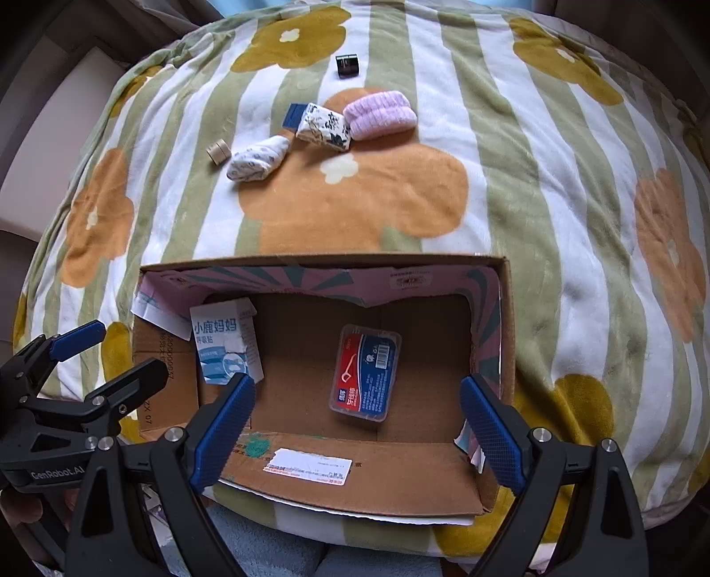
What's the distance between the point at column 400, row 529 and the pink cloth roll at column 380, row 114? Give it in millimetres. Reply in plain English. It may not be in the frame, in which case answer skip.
That's roughly 419 mm.
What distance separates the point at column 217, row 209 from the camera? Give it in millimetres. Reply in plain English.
It's about 302 mm away.
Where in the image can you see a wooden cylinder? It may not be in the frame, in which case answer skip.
column 218, row 152
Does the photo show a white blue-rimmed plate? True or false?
False.
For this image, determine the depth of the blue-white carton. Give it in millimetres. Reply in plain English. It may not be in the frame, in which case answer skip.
Roughly 236 mm from the viewpoint.
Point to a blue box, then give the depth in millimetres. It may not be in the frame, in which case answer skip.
column 292, row 116, 273 mm
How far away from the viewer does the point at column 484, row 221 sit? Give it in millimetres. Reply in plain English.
About 228 mm.
